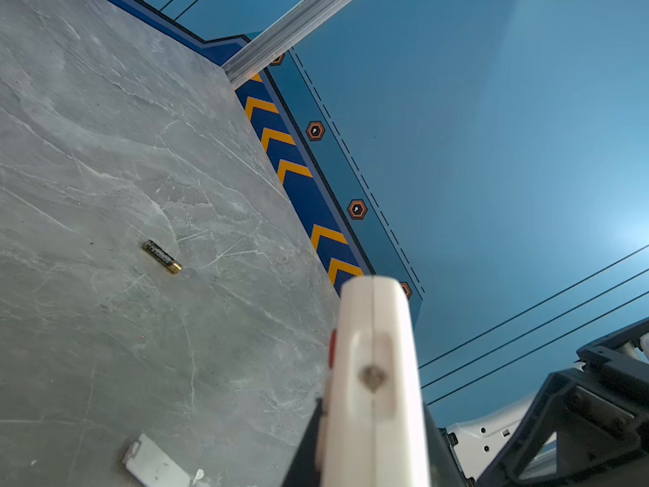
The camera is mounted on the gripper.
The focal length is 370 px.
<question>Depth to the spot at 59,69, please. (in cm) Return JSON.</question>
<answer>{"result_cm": 42.9}</answer>
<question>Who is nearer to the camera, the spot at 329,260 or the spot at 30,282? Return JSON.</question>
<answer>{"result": "spot at 30,282"}</answer>
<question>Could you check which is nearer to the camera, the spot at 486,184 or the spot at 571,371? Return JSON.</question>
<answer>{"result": "spot at 571,371"}</answer>
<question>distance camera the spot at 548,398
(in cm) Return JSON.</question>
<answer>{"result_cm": 17.6}</answer>
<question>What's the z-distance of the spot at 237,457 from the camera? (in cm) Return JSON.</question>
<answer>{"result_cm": 39.5}</answer>
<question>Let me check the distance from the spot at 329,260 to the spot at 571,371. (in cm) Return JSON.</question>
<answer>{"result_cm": 69.3}</answer>
